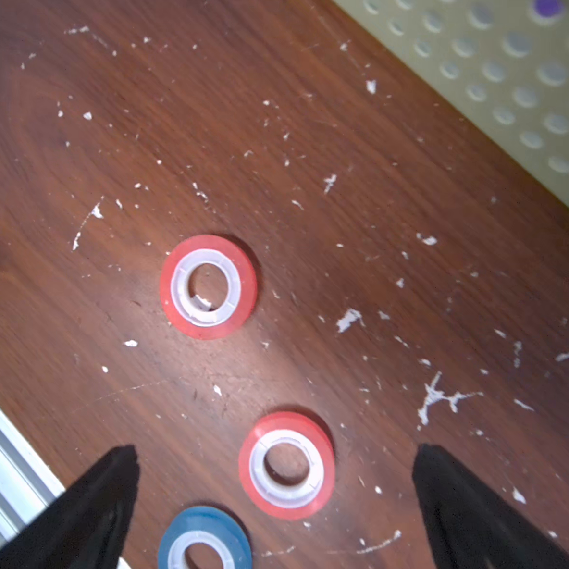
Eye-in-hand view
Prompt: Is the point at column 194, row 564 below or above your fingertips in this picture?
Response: below

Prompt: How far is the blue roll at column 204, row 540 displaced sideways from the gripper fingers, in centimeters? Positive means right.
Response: -3.9

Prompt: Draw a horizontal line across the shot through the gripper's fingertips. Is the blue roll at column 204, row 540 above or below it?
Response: below

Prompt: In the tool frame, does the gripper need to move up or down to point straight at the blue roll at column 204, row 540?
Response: down

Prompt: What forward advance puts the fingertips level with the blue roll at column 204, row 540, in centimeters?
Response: 3.9

